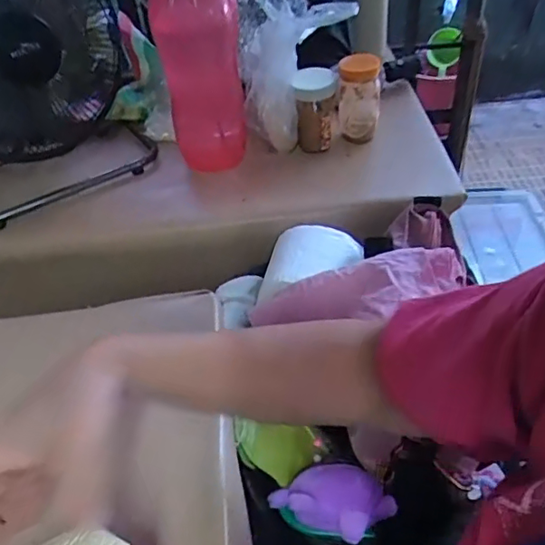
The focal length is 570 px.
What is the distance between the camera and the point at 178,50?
28.34 inches

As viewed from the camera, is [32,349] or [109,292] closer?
[32,349]

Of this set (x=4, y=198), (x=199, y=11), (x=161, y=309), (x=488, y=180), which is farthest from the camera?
(x=488, y=180)

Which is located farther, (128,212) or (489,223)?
(489,223)

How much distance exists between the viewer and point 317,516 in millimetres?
530

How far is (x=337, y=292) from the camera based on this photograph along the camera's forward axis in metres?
0.61

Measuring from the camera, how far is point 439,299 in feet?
1.31

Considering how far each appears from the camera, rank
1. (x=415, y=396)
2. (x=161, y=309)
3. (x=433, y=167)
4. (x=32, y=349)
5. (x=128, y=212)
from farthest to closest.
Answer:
(x=433, y=167), (x=128, y=212), (x=161, y=309), (x=32, y=349), (x=415, y=396)

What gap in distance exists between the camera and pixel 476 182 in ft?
8.30

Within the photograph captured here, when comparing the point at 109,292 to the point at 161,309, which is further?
the point at 109,292

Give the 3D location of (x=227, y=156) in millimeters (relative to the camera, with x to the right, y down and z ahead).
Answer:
(-66, -170, 834)

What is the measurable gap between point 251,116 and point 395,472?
494 millimetres

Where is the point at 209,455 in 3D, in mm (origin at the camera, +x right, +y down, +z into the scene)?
(-53, 153, 477)

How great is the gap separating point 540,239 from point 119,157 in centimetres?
91.8

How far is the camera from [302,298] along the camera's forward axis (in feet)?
2.05

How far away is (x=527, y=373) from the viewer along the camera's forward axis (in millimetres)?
266

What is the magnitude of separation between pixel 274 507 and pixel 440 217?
0.37 meters

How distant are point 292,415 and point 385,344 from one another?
88mm

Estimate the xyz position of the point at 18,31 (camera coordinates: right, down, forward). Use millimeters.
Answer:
(-305, -290, 685)

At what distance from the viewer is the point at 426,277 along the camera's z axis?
598 mm

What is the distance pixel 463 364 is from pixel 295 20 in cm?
57.3

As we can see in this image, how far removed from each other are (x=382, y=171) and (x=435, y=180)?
139 mm

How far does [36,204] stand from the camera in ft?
2.52
